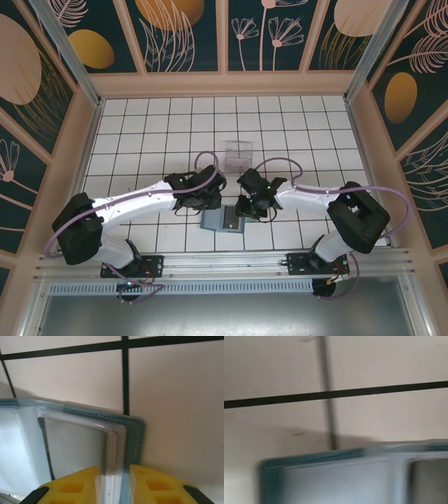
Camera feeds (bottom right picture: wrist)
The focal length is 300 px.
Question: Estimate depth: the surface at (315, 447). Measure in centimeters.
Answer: 16.5

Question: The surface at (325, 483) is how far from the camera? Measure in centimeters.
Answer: 16.3

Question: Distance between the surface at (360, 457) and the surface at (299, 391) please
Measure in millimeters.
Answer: 48

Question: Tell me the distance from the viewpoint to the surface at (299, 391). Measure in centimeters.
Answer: 16.3

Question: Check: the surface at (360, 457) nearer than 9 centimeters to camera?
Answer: No

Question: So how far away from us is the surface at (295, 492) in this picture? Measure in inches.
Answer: 6.4

